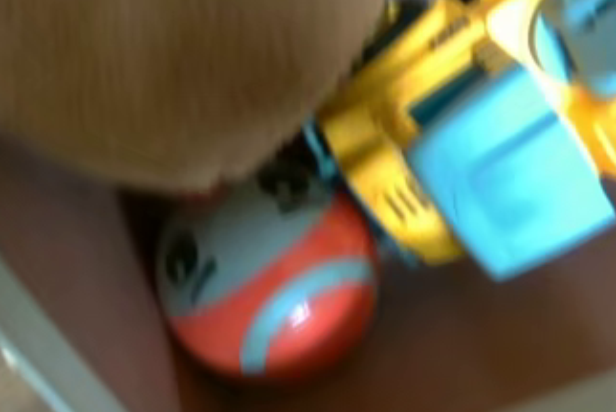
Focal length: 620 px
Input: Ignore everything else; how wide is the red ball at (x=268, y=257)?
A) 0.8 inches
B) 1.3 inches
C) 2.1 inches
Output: C)
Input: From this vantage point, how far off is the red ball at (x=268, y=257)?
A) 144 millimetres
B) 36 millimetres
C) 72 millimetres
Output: A)
